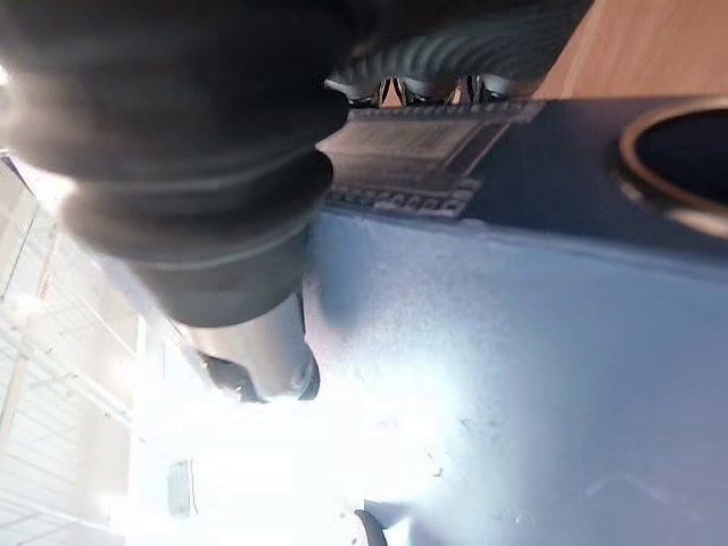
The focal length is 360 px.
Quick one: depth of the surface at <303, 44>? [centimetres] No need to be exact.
Around 8 centimetres.
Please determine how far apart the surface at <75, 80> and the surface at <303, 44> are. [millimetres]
Roughly 49 millimetres in a straight line.
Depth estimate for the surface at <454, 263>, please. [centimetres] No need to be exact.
About 10 centimetres.
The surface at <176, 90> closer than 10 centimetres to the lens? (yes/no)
Yes.
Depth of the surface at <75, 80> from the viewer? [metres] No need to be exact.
Looks like 0.07 metres.
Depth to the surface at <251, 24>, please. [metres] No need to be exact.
Looks like 0.07 metres.
